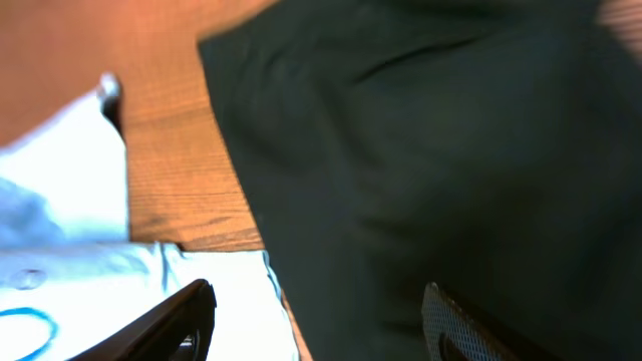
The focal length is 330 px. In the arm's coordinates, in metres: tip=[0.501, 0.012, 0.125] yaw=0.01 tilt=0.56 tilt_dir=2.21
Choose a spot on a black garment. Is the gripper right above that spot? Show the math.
Black garment: pixel (428, 119)
Going straight down, the gripper lands at: (386, 234)
Offset right in the image ~ 0.028 m
Offset up in the image ~ 0.076 m
Image right, in the arm's axes = (cos(yaw), sin(yaw)) = (cos(0.01), sin(0.01)) = (1.000, 0.010)
Image up, in the arm's axes = (-sin(yaw), cos(yaw)) = (-0.010, 1.000)
Move = offset right * image right + offset up * image up = 0.028 * (1.000, 0.010) + 0.076 * (-0.010, 1.000) = (0.027, 0.076) m
Target = tip + move = (0.501, 0.012) + (0.027, 0.076) = (0.528, 0.088) m
Length of the move = sqrt(0.027**2 + 0.076**2) = 0.081 m
Lined up (within 0.02 m)? 0.081 >= 0.02, so no
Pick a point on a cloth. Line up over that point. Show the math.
Cloth: pixel (92, 285)
Going straight down, the gripper lands at: (386, 234)
Offset right in the image ~ -0.223 m
Offset up in the image ~ -0.048 m
Image right, in the arm's axes = (cos(yaw), sin(yaw)) = (cos(0.01), sin(0.01)) = (1.000, 0.010)
Image up, in the arm's axes = (-sin(yaw), cos(yaw)) = (-0.010, 1.000)
Move = offset right * image right + offset up * image up = -0.223 * (1.000, 0.010) + (-0.048) * (-0.010, 1.000) = (-0.223, -0.050) m
Target = tip + move = (0.501, 0.012) + (-0.223, -0.050) = (0.278, -0.038) m
Length of the move = sqrt((-0.223)**2 + (-0.050)**2) = 0.229 m
Lined up before the move (within 0.02 m)? 0.229 >= 0.02, so no
